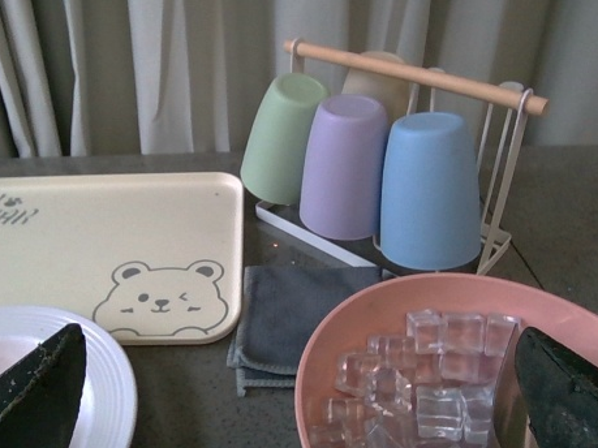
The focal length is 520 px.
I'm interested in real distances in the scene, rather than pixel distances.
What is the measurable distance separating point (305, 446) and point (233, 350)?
175 mm

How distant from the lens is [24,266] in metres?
0.48

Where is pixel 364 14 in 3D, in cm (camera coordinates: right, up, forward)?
(7.3, 23.8, 59.6)

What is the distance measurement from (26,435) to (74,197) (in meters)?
0.56

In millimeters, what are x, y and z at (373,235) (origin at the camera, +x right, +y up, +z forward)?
(61, -9, 438)

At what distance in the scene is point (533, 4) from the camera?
2.131 feet

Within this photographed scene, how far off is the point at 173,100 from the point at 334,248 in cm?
29.5

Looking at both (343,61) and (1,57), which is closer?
(343,61)

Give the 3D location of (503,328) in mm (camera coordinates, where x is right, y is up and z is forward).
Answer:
(123, -64, 324)

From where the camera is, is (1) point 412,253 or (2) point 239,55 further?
(2) point 239,55

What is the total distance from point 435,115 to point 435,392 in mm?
197

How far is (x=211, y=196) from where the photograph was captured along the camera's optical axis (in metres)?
0.59

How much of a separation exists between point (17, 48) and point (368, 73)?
1.350 ft

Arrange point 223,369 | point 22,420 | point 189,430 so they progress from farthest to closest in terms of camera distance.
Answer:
point 223,369, point 189,430, point 22,420

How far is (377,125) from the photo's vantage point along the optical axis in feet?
1.29

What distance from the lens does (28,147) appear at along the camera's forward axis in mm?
663

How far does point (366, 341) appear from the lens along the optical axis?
32.9 cm

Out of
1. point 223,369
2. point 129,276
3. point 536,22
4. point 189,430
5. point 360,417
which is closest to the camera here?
point 360,417

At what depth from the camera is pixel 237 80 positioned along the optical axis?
648 mm

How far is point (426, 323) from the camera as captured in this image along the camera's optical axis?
0.33 meters

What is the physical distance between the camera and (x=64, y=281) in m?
0.46

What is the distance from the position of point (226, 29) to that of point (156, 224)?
0.812 ft

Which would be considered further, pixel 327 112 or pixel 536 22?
pixel 536 22
